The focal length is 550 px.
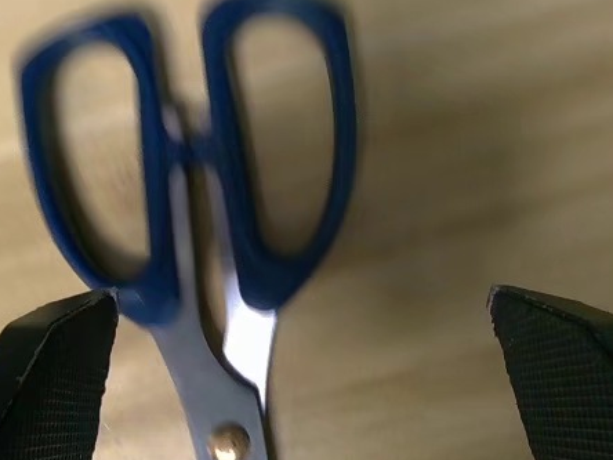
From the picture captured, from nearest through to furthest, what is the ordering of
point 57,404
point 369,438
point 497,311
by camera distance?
point 57,404 → point 497,311 → point 369,438

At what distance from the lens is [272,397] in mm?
138

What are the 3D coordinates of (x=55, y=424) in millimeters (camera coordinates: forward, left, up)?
(70, 35, -27)

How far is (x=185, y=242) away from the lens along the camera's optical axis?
13.7 centimetres

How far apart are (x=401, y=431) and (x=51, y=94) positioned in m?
0.129

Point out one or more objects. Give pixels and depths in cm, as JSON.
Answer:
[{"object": "dark-handled scissors", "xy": [206, 247], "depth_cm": 13.9}]

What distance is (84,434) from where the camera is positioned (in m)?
0.080

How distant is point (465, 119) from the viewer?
147 mm

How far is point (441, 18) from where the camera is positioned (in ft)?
0.492

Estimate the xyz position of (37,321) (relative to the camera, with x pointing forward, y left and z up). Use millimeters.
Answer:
(76, 40, -13)

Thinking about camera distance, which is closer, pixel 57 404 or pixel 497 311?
pixel 57 404

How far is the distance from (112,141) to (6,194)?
3.3cm

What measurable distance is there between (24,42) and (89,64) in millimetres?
21

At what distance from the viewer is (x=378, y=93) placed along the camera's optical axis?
14.7 centimetres

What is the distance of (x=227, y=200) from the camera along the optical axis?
0.138 metres

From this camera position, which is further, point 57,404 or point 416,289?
point 416,289

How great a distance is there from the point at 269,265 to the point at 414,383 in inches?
1.88

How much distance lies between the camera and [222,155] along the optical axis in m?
0.139
